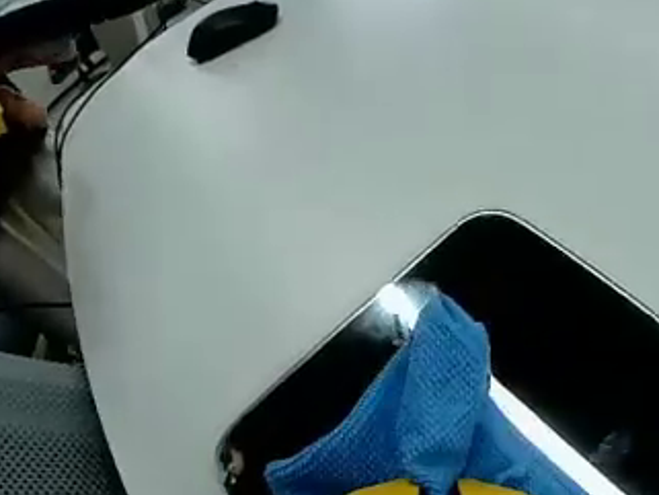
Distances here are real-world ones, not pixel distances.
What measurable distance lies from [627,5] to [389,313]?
337mm

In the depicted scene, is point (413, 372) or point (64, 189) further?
point (64, 189)

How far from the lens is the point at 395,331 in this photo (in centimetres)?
15.6

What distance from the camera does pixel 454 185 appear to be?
19.2 cm

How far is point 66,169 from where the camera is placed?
0.402 metres

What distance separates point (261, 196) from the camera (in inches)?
9.24

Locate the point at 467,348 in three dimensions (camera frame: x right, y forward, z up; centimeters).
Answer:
(3.6, 10.8, -2.7)

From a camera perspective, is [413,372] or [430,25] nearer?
[413,372]

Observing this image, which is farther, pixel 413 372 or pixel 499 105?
pixel 499 105

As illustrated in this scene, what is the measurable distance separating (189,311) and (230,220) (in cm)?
5.4

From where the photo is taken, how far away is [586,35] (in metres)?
0.242

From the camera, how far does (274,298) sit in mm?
189

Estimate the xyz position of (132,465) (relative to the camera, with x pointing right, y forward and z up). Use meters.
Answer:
(-0.098, 0.170, -0.097)

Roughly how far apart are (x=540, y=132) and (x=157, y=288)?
0.715 ft

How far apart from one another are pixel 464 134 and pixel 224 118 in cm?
18.1

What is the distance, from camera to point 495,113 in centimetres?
21.4

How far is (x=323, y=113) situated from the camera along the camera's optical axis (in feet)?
0.862

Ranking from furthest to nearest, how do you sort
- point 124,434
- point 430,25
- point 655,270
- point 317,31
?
point 317,31, point 430,25, point 124,434, point 655,270

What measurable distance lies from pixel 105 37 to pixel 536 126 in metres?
2.656

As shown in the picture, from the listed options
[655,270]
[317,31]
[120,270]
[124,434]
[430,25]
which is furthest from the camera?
[317,31]

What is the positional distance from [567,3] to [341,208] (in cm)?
27.1

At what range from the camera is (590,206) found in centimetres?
16.1

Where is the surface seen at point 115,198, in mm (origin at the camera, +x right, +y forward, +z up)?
(-167, 306, 41)
